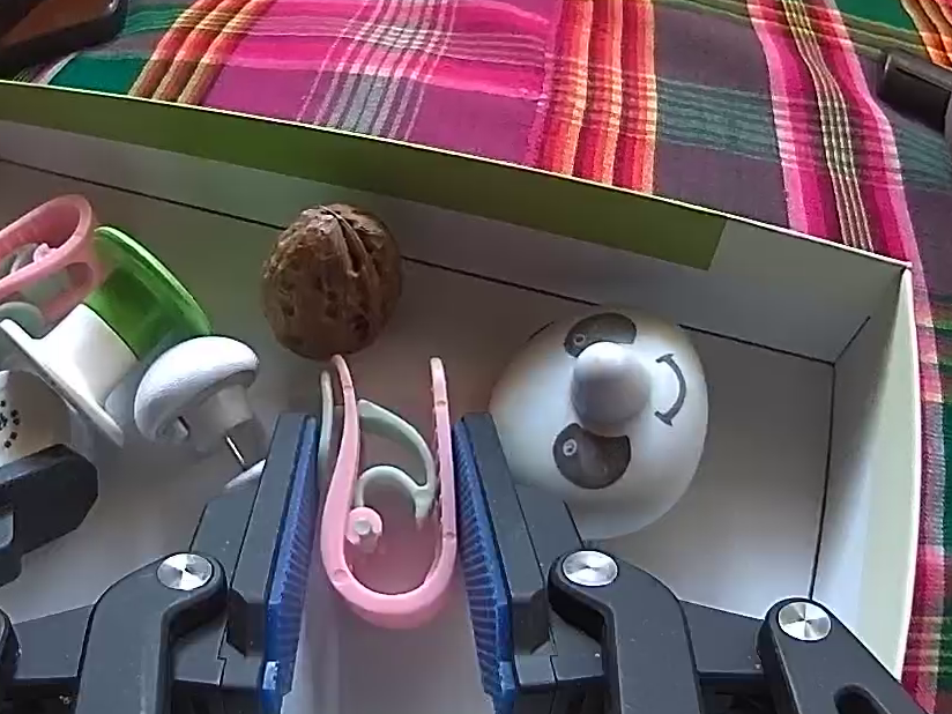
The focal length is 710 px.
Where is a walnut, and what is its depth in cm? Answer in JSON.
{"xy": [334, 266], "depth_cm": 12.7}
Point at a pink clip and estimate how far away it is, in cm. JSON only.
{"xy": [347, 521], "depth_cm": 10.6}
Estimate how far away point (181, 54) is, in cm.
22.0
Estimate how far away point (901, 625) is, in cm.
6.7
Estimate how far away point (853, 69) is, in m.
0.190
